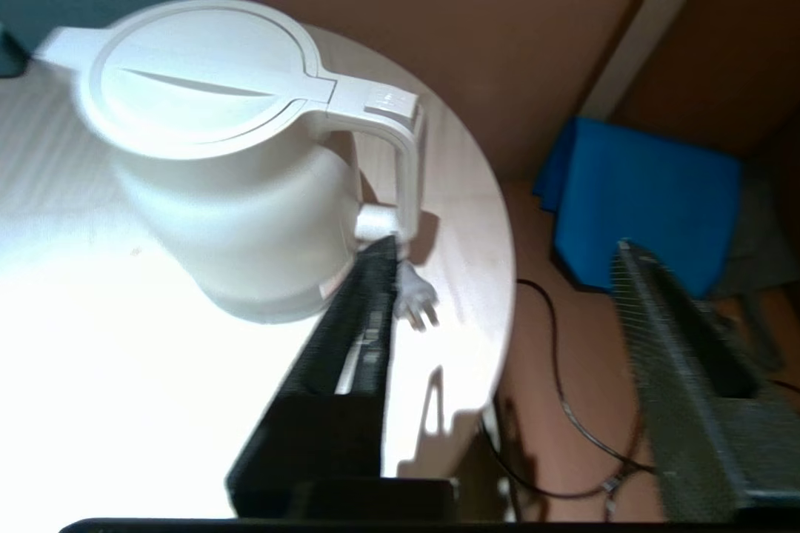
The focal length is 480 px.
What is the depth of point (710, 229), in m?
0.727
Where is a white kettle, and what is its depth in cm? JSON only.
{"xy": [211, 98], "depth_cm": 22.3}
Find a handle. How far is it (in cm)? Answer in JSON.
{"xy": [372, 108], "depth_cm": 23.2}
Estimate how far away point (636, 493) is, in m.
0.613
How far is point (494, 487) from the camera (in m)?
0.590
